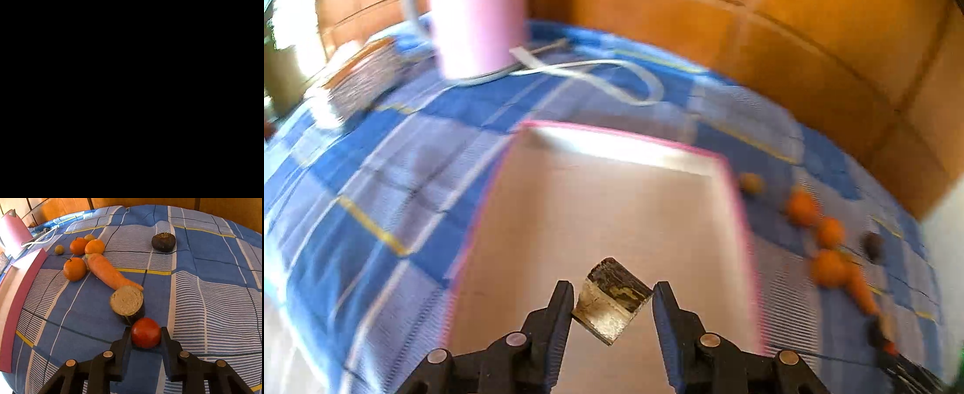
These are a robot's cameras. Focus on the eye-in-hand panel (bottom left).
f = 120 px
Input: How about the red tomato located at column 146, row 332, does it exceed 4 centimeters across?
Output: Nope.
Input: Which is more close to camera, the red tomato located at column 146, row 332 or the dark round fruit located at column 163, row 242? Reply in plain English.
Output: From the camera's viewpoint, the closer of the red tomato located at column 146, row 332 and the dark round fruit located at column 163, row 242 is the red tomato.
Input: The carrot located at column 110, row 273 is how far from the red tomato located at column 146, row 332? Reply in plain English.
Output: Between the red tomato located at column 146, row 332 and the carrot located at column 110, row 273, the distance is 9.3 centimeters.
